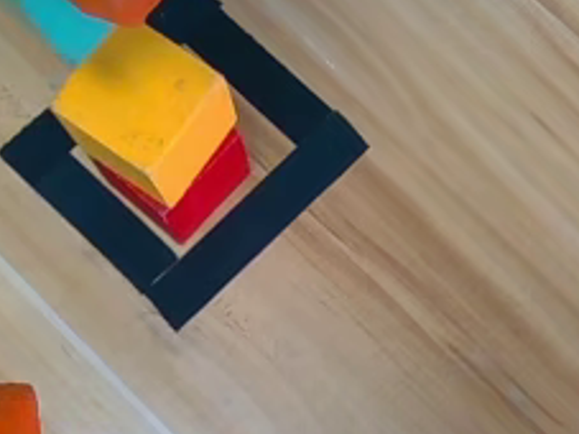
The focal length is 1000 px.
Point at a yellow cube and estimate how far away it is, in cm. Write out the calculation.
Position in the image: (146, 108)
Edges: (105, 164), (189, 52)
Size in the image = sqrt((189 - 105)**2 + (164 - 52)**2) = 140 px
Real size ~ 4.3 cm
Depth = focal length * real size / size in the image = 1000 * 4.3 / 140 = 30.7 cm
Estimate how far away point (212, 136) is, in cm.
32.7
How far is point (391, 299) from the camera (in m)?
0.375
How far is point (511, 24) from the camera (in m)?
0.388
